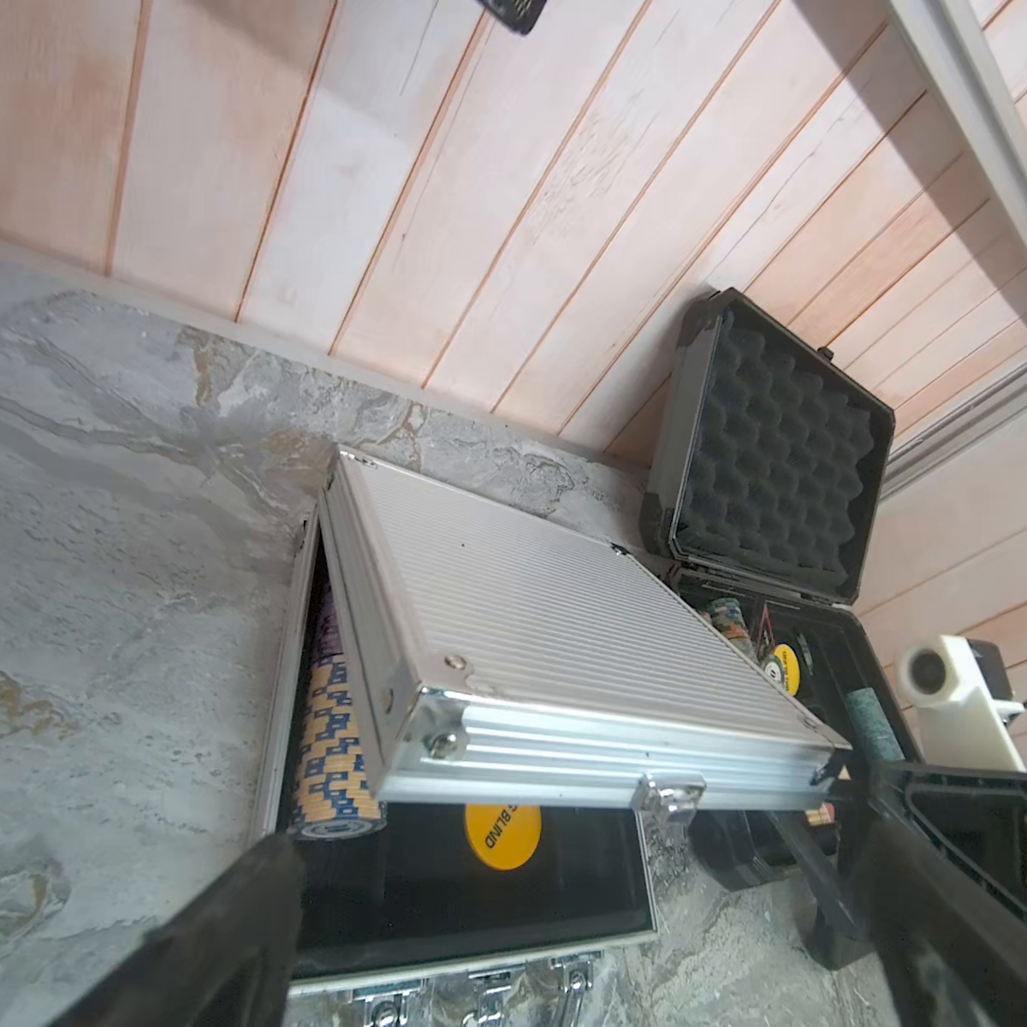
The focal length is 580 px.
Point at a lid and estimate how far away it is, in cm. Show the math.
Position in the image: (772, 447)
Edges: (743, 578), (797, 336)
Apparent span = √((797 − 743)² + (578 − 336)²) = 248 px
True span ≈ 21.3 cm
Depth = focal length × true span / apparent span = 580 × 21.3 / 248 = 49.8 cm
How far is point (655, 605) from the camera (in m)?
0.33
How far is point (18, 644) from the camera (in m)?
0.23
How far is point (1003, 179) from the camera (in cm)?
42.7
